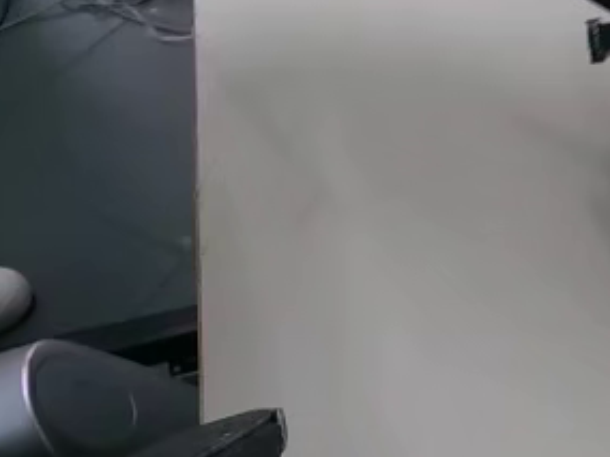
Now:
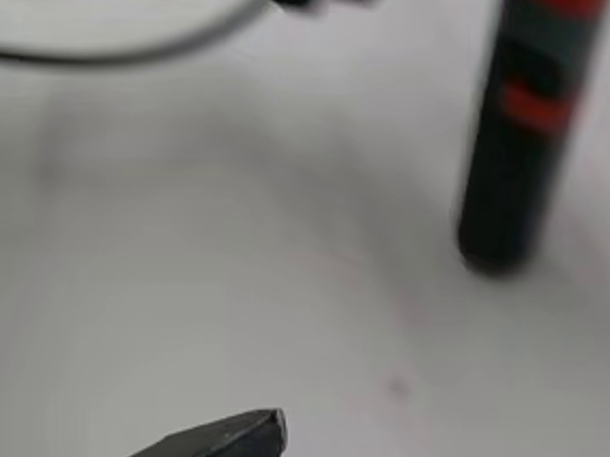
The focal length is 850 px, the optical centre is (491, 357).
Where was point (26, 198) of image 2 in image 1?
[333, 170]
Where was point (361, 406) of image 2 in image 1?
out of view
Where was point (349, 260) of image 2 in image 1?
out of view
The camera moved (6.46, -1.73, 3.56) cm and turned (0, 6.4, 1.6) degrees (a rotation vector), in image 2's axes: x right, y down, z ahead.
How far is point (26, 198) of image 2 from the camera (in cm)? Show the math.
Same point in image 1: (333, 170)
Lens distortion: small
Without the rotation = (333, 170) rotated by (0, -6.4, -1.6) degrees = (227, 171)
Shift in x = 227 − 26 = 201 px
Pixels from centre = 227 − 491 = -264 px
Depth = (focal length × move right − pixels from centre × move ahead) / shift = (850 × 6.46 − (-264) × 3.56) / 201 = (5491 − (-939.84)) / 201 = 6430.84 / 201 = 32.0 cm
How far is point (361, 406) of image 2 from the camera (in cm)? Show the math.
Same point in image 1: out of view, so can't triangulate
Depth by eye ≈ 27.9 cm
